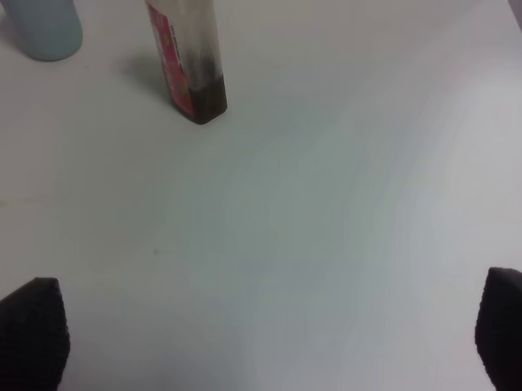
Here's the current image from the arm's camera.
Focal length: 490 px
- how far left-right is the bottle at (x=204, y=87) relative to the hand
I need it in centimetres.
- left: 5.1cm
- How much approach distance remains between the fingertips and the bottle at (x=204, y=87) (centimetres)?
- 33.5cm
